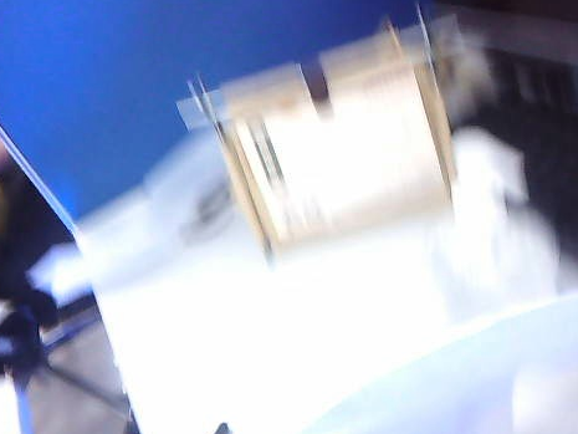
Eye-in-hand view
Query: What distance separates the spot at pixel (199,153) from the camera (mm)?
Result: 669 millimeters
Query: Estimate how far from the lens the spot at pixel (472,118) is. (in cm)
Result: 55.4 centimeters
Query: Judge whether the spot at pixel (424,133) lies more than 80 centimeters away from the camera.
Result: no
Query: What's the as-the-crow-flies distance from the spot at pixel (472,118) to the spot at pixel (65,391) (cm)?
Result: 137.0 centimeters
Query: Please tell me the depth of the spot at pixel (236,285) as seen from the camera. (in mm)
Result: 544 millimeters
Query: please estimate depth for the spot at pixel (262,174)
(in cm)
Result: 51.8 centimeters
